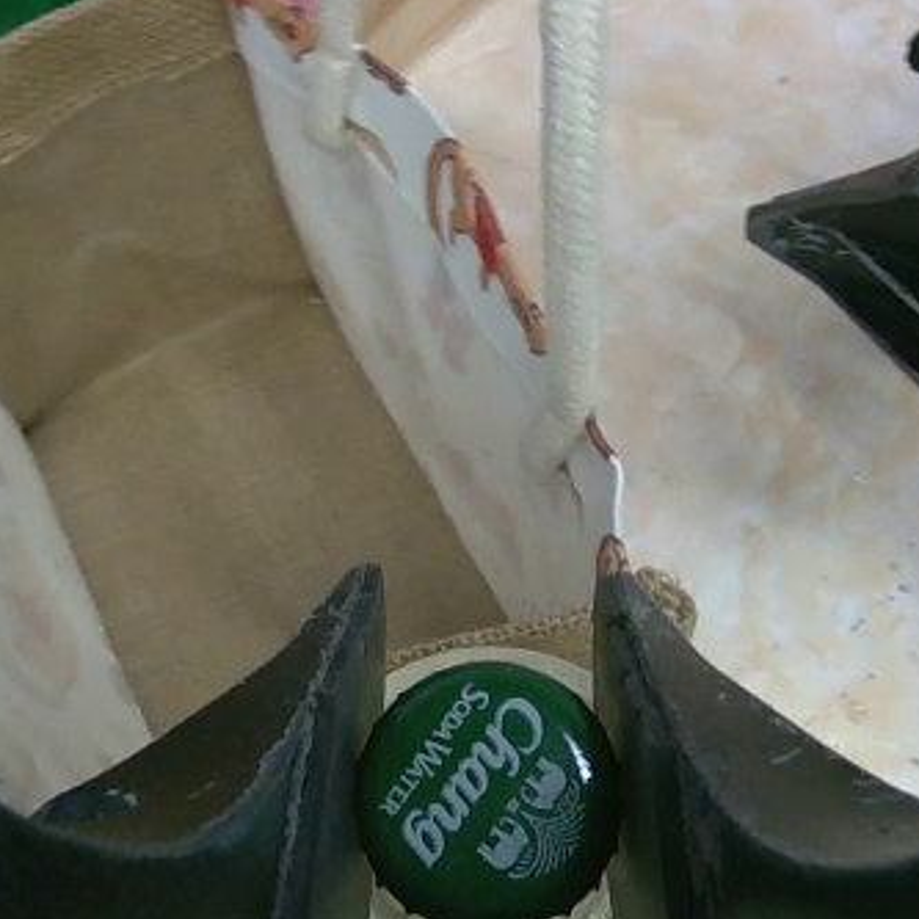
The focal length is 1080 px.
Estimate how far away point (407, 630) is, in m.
0.337
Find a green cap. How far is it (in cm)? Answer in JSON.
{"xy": [489, 807], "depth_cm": 10.7}
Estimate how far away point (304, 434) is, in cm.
37.0
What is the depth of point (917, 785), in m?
0.313
